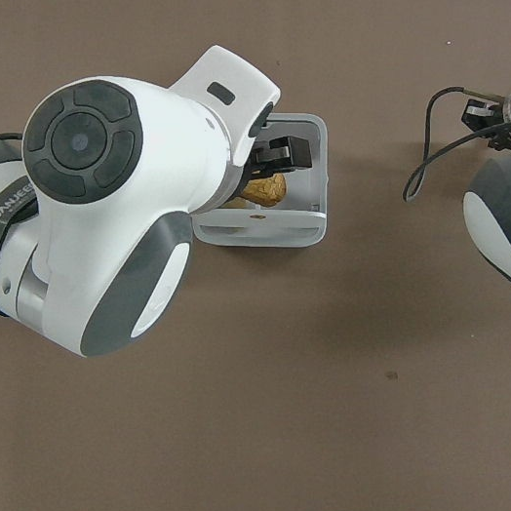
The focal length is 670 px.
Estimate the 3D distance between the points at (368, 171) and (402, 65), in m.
0.15
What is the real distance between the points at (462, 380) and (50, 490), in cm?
53.1
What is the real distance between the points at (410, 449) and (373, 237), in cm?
26.8
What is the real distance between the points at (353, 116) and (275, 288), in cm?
24.9
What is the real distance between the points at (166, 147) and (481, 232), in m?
0.30
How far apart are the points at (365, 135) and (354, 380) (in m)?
0.32
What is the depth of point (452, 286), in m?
0.86
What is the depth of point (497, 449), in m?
0.84
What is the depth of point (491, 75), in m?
0.90
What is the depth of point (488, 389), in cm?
85.1
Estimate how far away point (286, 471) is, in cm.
82.8
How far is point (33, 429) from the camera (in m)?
0.83
